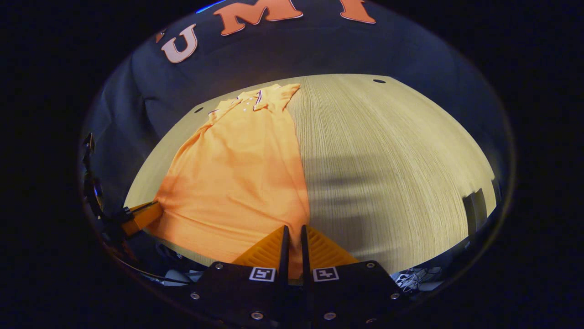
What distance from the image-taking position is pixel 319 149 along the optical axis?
0.216 m

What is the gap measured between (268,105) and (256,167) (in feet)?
0.688

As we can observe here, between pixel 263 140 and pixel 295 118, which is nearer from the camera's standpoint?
pixel 263 140

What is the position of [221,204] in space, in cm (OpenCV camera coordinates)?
(-9.6, 5.4, 17.5)

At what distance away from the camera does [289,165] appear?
201 millimetres

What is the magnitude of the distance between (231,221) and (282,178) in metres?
0.090

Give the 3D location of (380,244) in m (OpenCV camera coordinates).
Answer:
(0.090, 0.089, 0.112)

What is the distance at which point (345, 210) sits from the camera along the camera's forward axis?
0.147 m

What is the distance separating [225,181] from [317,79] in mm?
557

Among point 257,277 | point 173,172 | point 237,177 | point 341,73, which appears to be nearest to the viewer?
point 257,277

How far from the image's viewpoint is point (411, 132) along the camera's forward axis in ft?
0.666

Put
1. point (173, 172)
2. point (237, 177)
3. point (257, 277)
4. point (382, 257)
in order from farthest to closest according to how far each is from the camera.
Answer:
point (173, 172), point (237, 177), point (382, 257), point (257, 277)

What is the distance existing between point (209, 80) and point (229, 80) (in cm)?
12.6

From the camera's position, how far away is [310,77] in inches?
20.78

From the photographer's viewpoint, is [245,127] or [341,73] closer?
[245,127]

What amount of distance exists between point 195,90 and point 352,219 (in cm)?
89.6

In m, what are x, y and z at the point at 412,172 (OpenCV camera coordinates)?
(0.168, 0.006, 0.156)

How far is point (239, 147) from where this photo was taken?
0.248m

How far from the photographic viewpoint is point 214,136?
11.55 inches

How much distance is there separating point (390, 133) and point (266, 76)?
615 mm

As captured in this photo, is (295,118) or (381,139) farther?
(295,118)

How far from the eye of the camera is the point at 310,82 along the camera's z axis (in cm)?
46.2

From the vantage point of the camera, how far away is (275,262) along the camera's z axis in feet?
0.266
